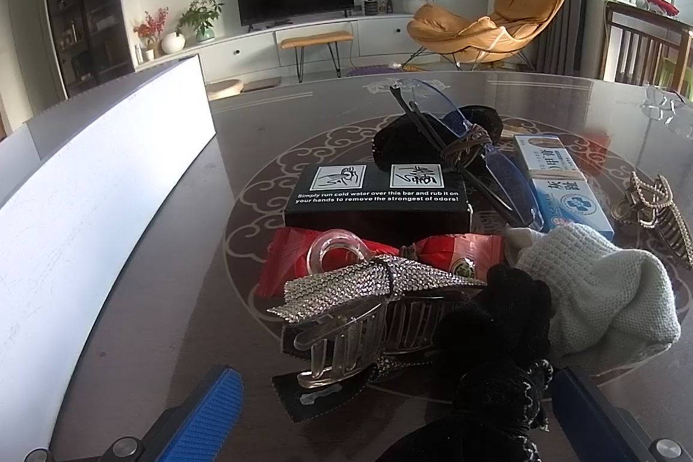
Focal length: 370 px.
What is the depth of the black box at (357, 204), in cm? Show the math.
Actual size ≈ 11.0 cm
Opposite edges: (286, 204), (468, 204)
Size in pixels = 468 - 286 = 182 px
Distance = focal length * actual size / size in pixels = 370 * 11.0 / 182 = 22.4 cm
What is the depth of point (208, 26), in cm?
229.3
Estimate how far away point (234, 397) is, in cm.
11.2
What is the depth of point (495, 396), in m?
0.119
